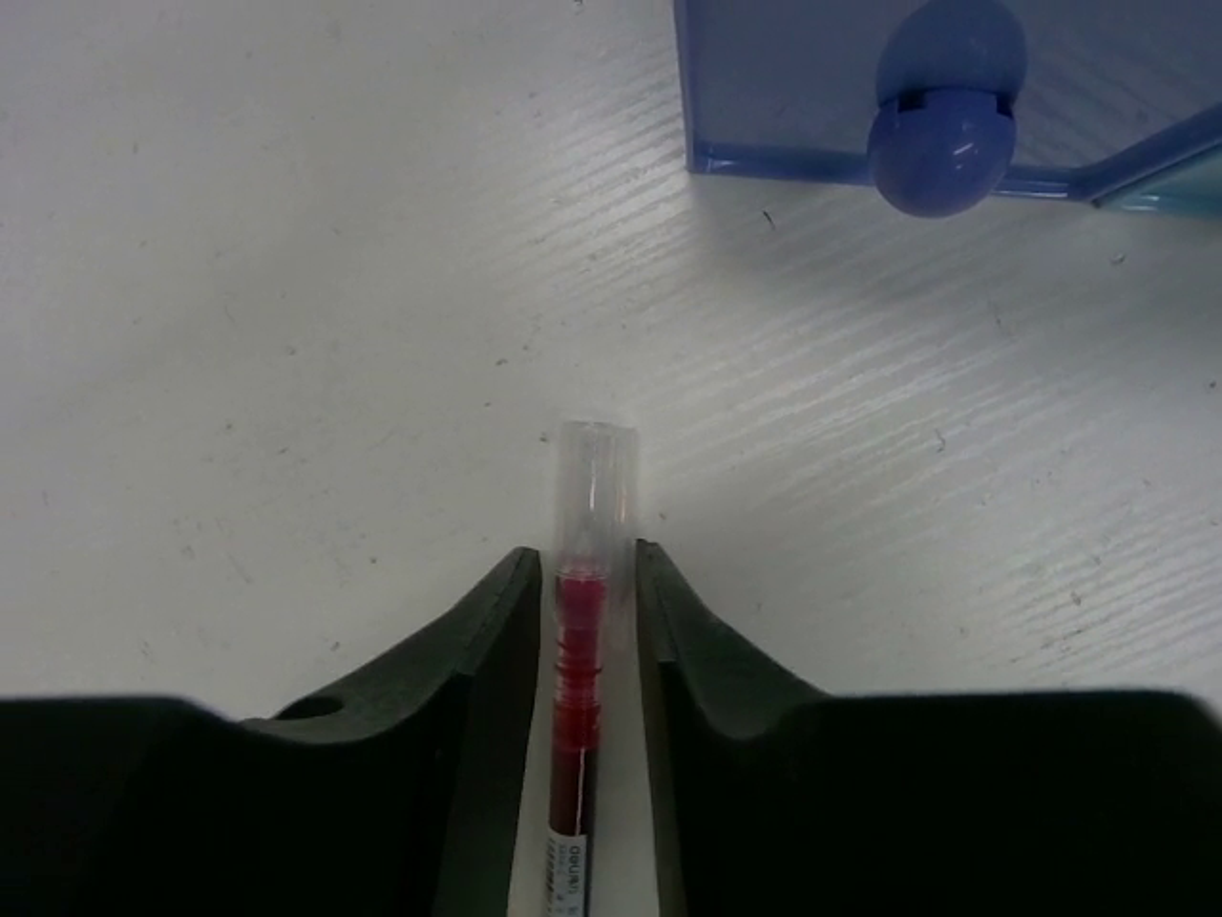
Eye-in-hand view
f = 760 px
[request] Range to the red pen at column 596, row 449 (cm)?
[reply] 14.9
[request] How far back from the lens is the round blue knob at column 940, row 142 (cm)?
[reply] 9.8
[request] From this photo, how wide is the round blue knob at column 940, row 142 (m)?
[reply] 0.018
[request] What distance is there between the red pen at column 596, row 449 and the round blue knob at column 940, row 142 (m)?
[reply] 0.079
